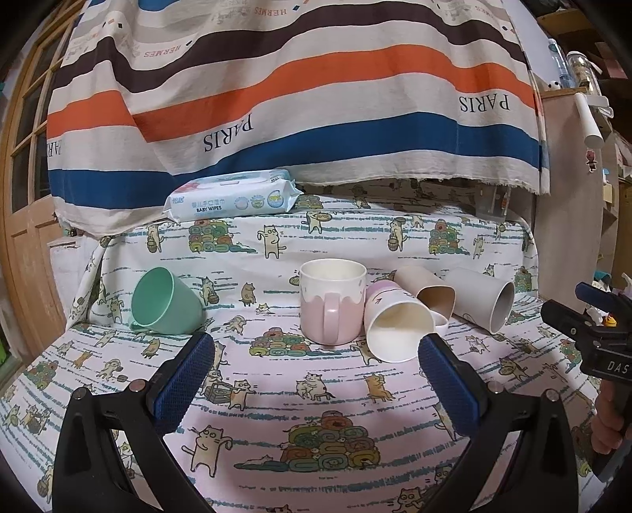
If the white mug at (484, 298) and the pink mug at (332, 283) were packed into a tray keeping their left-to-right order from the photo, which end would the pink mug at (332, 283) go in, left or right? Left.
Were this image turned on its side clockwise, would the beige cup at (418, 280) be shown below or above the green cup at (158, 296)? Below.
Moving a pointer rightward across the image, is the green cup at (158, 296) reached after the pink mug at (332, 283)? No.
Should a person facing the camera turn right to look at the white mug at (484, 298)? No.
